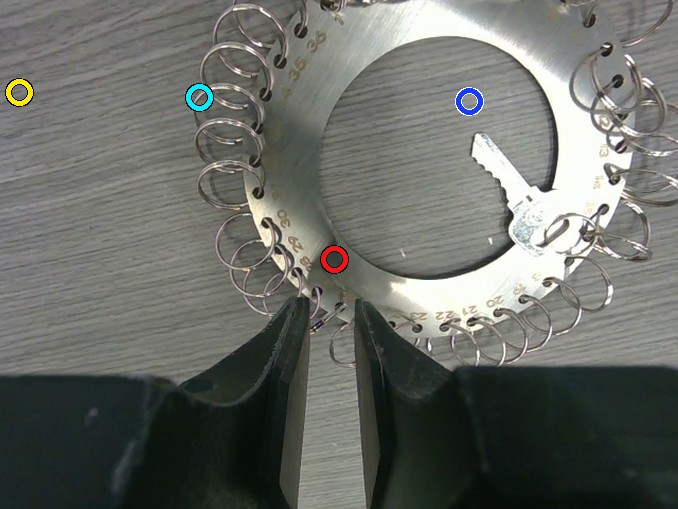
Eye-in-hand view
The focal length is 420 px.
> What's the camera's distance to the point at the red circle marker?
16.2cm
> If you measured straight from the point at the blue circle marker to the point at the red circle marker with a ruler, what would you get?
7.5cm
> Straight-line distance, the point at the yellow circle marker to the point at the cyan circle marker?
6.4cm
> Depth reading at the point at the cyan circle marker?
13.1cm
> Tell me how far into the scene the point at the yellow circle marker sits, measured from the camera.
13.9cm
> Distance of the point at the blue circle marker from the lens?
14.3cm
